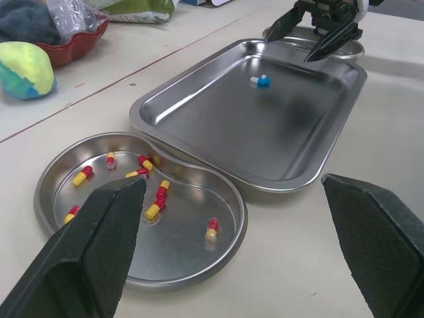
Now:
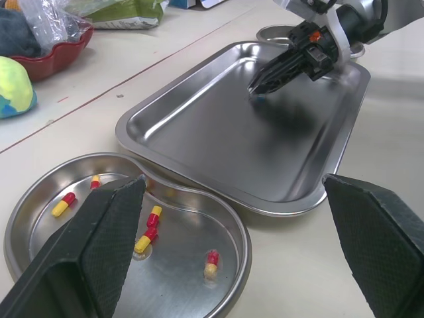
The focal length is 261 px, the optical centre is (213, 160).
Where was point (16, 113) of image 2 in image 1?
[37, 95]
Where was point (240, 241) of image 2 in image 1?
[238, 212]
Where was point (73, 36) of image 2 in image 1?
[90, 26]
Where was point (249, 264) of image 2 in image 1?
[244, 230]
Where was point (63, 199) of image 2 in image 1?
[82, 170]
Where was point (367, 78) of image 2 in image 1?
[363, 77]
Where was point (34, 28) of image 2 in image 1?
[55, 18]
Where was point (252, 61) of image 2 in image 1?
[257, 58]
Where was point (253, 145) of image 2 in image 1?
[254, 133]
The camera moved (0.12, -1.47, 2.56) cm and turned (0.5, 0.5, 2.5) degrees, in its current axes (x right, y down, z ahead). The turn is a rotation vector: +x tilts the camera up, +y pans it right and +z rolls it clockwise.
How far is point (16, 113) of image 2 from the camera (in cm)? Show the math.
Match in image 1: (37, 95)
Lens distortion: too large to triangulate
Depth by eye: about 29.1 cm
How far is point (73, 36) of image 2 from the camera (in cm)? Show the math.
Match in image 1: (90, 26)
Lens distortion: small
Without the rotation = (90, 26) rotated by (-0.5, -0.5, -2.5) degrees = (82, 34)
Shift in x = 82 - 73 = 9 px, too small to triangulate
Depth by eye: about 36.3 cm
